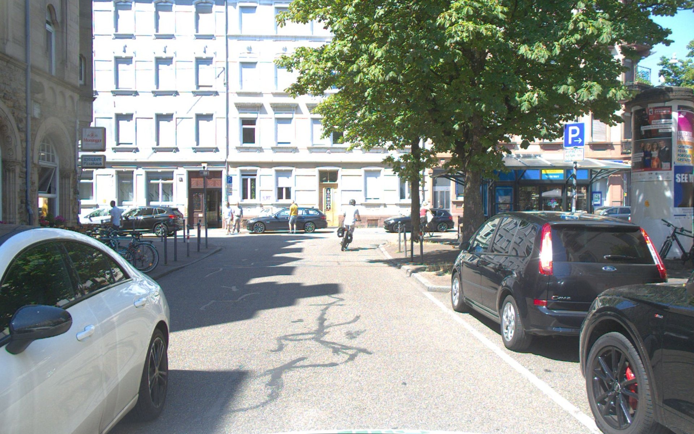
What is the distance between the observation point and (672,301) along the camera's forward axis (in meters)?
3.62

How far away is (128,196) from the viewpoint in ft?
130

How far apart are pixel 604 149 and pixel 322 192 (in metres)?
19.6

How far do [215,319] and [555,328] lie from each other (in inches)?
184

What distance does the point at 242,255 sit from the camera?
20.1m

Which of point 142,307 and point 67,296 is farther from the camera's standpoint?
point 142,307

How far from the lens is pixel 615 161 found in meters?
20.3

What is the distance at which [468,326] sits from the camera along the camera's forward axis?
8111 mm

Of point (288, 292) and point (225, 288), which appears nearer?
point (288, 292)

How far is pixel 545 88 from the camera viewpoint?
11.9m

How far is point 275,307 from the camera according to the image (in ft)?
31.1

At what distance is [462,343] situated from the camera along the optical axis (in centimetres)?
707

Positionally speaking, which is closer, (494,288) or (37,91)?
(494,288)

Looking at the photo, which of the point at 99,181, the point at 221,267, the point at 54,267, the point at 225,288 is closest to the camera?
the point at 54,267

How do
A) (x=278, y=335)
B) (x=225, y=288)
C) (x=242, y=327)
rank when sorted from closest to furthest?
(x=278, y=335) < (x=242, y=327) < (x=225, y=288)

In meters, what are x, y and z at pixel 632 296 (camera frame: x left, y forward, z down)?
(-1.94, 4.06, 0.55)

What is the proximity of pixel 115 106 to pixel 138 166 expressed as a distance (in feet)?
13.3

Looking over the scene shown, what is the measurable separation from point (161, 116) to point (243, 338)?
114ft

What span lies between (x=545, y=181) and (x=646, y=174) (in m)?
6.70

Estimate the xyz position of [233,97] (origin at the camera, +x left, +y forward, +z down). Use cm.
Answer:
(797, 3914, -741)

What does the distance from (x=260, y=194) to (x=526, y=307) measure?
111 ft

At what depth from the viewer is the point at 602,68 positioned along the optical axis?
425 inches

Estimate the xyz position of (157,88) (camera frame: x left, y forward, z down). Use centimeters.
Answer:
(1303, 3900, -794)
